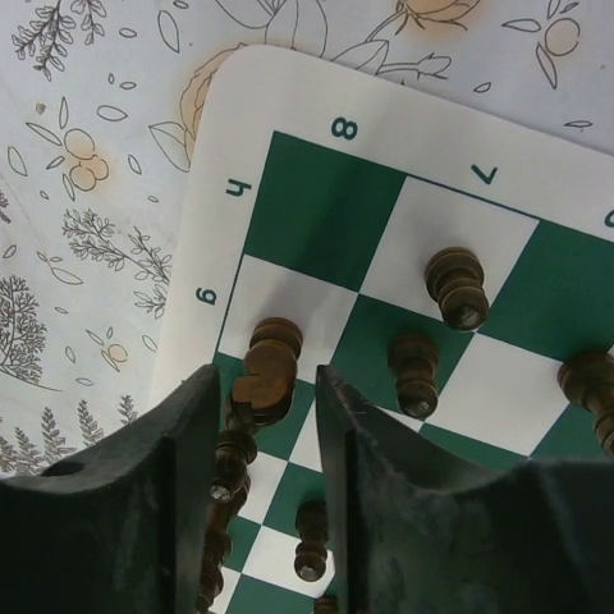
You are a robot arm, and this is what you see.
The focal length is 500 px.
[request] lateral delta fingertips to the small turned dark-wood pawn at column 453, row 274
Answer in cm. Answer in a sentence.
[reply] With respect to the gripper tips, the lateral displacement of the small turned dark-wood pawn at column 453, row 274 is 5.0 cm to the right.
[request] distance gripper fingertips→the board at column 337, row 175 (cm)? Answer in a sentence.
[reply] The Euclidean distance from the gripper fingertips to the board at column 337, row 175 is 6.1 cm.
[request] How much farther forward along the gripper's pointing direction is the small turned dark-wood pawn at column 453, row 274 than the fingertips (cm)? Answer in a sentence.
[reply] Moving straight along its axis, the tool tip reaches the level of the small turned dark-wood pawn at column 453, row 274 after 1.0 cm.
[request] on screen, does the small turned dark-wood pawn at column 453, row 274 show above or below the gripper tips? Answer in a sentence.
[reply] In the 2D image, the small turned dark-wood pawn at column 453, row 274 is above the gripper tips.
